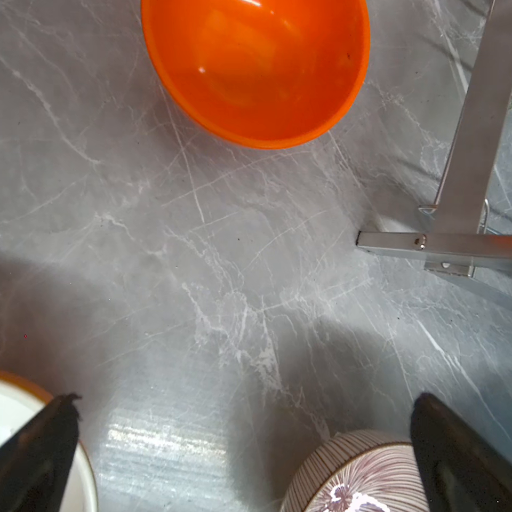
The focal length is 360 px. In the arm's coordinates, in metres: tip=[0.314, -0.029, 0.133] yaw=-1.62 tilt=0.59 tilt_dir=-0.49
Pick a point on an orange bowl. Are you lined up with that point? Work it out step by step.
Orange bowl: at (253, 21)
Spot straight below the gripper: (192, 316)
Error right in the image ≈ 0.029 m
Error up in the image ≈ 0.154 m
Image right, in the arm's axes = (cos(yaw), sin(yaw)) = (cos(-1.62), sin(-1.62)) = (-0.049, -0.999)
Image up, in the arm's axes = (-sin(yaw), cos(yaw)) = (0.999, -0.049)
Move = error right · image right + error up · image up = 0.029 · (-0.049, -0.999) + 0.154 · (0.999, -0.049) = (0.152, -0.037) m
Goal = tip + move = (0.314, -0.029) + (0.152, -0.037) = (0.466, -0.066) m
Distance to move = √(0.152² + (-0.037)²) = 0.156 m
Lined up (within 0.02 m)? 0.156 ≥ 0.02, so no
